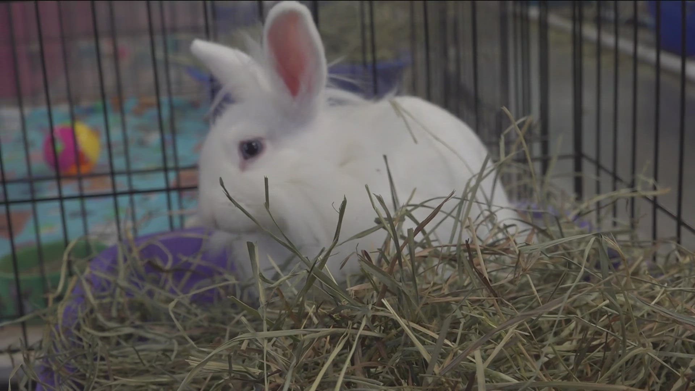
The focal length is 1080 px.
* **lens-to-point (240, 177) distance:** 0.810 m.
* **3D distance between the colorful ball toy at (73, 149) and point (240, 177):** 0.667 m.
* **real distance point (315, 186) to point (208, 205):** 0.083 m.
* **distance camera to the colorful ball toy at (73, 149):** 1.415 m.
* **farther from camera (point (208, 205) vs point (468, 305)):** Point (208, 205).
